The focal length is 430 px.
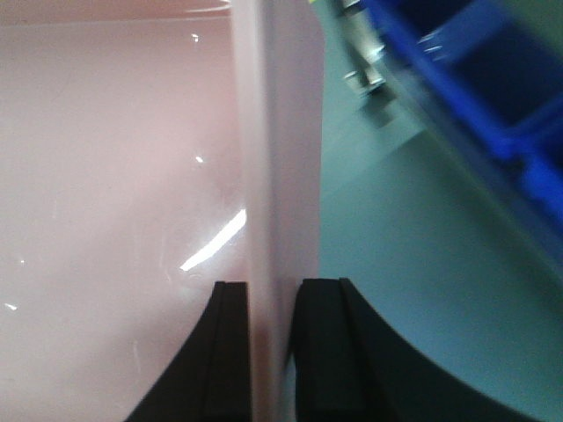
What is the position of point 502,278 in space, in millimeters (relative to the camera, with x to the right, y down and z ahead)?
(476, 173, 942)

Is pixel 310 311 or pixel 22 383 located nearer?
pixel 310 311

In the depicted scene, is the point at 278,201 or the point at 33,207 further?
the point at 33,207

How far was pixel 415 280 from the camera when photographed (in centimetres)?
109.8

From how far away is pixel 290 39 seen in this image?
0.133m

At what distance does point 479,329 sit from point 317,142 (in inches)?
36.46

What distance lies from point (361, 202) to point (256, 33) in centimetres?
131.2

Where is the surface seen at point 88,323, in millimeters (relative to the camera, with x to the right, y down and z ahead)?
(-86, 57, 198)

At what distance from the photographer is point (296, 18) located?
13.9 centimetres

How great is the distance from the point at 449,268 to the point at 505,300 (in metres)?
0.161

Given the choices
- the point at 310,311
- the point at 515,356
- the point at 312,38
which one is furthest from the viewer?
the point at 515,356

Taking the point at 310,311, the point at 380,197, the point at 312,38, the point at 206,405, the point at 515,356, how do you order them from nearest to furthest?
the point at 206,405 < the point at 310,311 < the point at 312,38 < the point at 515,356 < the point at 380,197

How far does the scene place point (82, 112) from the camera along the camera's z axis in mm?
204

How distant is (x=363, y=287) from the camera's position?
3.962 ft

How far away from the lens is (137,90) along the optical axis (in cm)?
19.7

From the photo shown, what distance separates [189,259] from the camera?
0.191 metres

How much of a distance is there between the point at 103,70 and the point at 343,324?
0.546ft

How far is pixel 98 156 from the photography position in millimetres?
203

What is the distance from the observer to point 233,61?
0.198 m

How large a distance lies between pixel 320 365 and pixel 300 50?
4.14 inches

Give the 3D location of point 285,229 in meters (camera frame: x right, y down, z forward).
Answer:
(0.001, 0.009, 0.120)

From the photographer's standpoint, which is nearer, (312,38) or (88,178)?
(312,38)

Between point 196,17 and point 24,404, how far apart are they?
191mm
